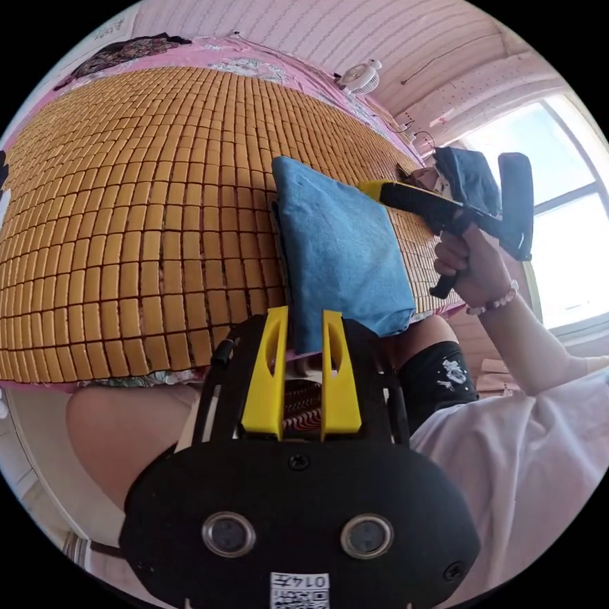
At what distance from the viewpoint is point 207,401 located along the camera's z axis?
0.215 feet

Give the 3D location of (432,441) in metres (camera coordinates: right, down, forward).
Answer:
(0.163, 0.174, 0.177)

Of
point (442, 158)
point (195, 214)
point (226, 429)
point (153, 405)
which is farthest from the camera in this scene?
point (442, 158)

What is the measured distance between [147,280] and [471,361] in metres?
2.240

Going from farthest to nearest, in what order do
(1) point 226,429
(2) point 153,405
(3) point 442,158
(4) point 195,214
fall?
(3) point 442,158, (4) point 195,214, (2) point 153,405, (1) point 226,429

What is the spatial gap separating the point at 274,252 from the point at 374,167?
55.7cm

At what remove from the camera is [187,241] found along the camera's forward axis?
0.217m

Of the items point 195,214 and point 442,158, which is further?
point 442,158

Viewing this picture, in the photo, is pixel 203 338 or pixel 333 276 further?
pixel 333 276

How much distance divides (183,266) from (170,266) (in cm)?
1.6

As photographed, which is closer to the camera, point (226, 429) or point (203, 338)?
point (226, 429)

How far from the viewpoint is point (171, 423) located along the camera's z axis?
0.579 feet

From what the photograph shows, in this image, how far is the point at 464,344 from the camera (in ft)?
4.837

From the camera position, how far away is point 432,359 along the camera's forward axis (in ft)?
1.303

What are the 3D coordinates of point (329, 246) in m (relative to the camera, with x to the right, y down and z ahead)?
(0.035, -0.083, 0.269)

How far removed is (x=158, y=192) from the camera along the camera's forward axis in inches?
7.89

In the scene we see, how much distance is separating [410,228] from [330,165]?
0.331 metres

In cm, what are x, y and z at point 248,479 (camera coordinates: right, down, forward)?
(-1.6, 4.8, 3.9)

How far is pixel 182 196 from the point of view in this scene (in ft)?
0.722

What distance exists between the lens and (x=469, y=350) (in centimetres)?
142.7

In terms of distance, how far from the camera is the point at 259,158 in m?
0.308

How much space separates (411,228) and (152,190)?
680 millimetres

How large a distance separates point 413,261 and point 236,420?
0.588 meters
